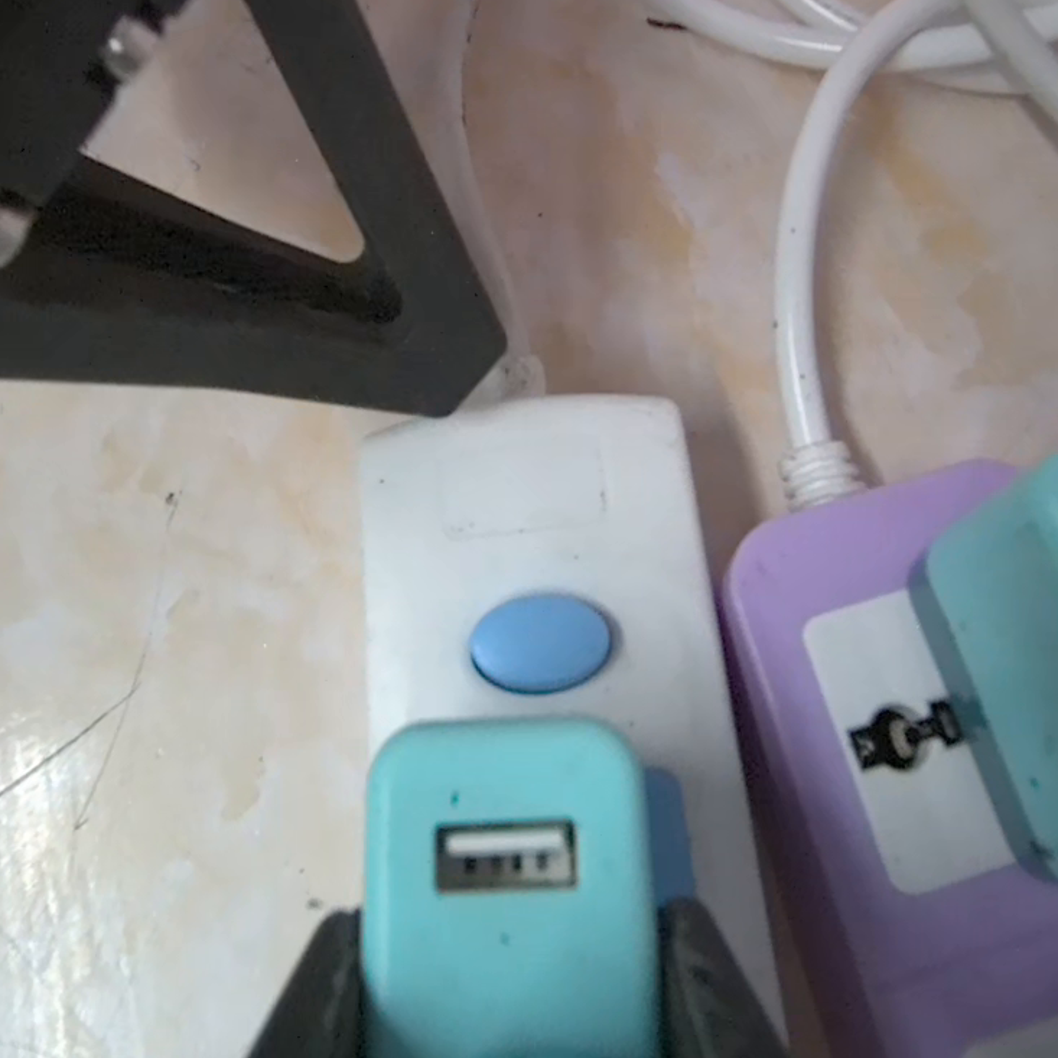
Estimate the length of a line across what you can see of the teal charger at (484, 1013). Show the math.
Real span ~ 2.4 cm
Opposite edges: (367, 1013), (660, 1013)
Apparent span = 660 - 367 = 293 px
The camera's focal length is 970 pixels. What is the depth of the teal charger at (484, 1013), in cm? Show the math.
Depth = focal length * real span / apparent span = 970 * 2.4 / 293 = 7.9 cm
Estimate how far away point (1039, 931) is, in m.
0.119
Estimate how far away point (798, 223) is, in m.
0.166
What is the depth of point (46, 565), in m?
0.175
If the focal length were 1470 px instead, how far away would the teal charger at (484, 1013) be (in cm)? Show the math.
Depth = focal length * real span / apparent span = 1470 * 2.4 / 293 = 12.0 cm
